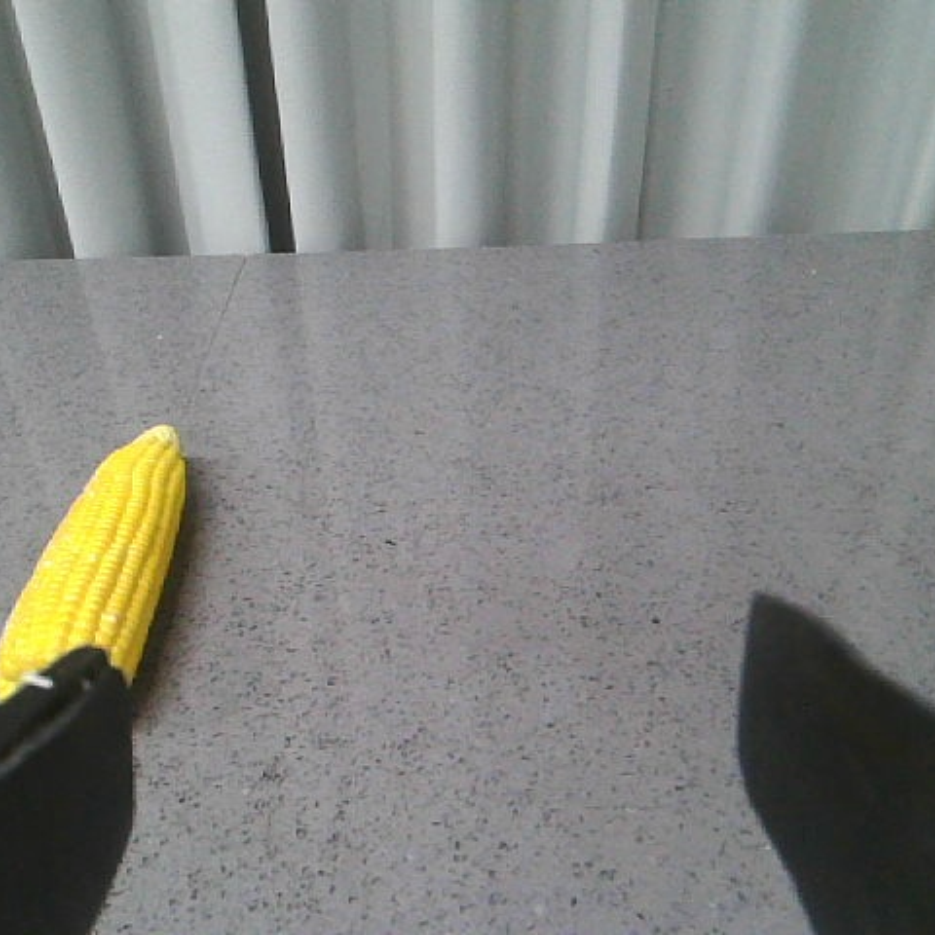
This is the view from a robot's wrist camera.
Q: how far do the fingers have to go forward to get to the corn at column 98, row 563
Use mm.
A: 236
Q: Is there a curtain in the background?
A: Yes, a pale curtain hangs in folds across the background.
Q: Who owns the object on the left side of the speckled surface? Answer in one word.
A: Unknown
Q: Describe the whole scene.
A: A yellow ear of corn lies on the left side of a grey speckled surface, which is otherwise mostly empty. Pale grey-white curtains hang in folds behind it. Two dark gripper fingers show at the lower left and lower right edges.
